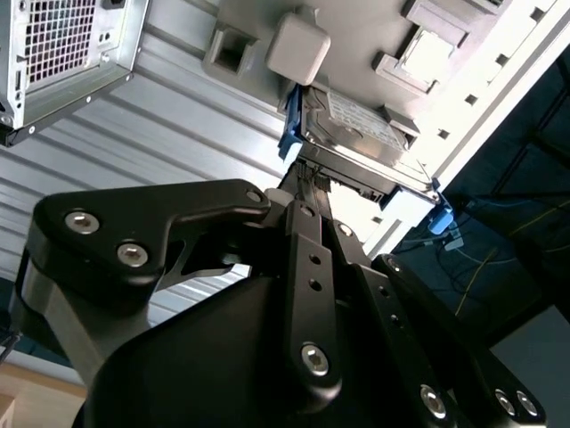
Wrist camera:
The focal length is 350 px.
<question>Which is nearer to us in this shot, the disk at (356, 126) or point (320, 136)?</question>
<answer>Point (320, 136), it seems.</answer>
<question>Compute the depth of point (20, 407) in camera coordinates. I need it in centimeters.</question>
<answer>Point (20, 407) sits about 92.2 centimeters away.</answer>
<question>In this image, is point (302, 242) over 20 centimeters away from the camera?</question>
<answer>Nope.</answer>
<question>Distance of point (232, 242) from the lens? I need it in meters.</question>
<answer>Roughly 0.114 meters from the viewpoint.</answer>
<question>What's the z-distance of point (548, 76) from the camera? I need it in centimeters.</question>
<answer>Approximately 104.8 centimeters.</answer>
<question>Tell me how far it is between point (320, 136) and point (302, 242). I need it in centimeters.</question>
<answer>It's about 12.4 centimeters.</answer>
